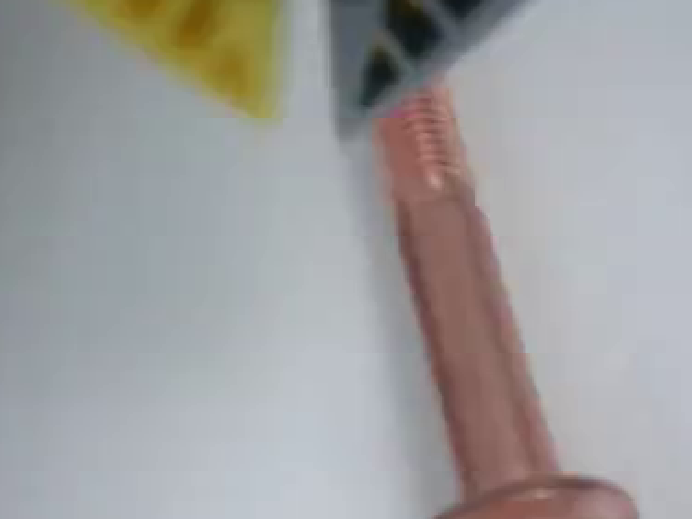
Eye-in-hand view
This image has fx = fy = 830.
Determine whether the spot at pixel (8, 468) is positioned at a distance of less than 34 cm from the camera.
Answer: Yes.
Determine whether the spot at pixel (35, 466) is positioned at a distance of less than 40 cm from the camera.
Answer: Yes.
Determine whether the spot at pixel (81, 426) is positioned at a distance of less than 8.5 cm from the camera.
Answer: No.
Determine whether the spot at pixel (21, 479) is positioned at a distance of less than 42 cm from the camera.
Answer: Yes.
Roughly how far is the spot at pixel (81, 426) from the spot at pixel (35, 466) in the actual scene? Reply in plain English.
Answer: The Euclidean distance from the spot at pixel (81, 426) to the spot at pixel (35, 466) measures 13 mm.
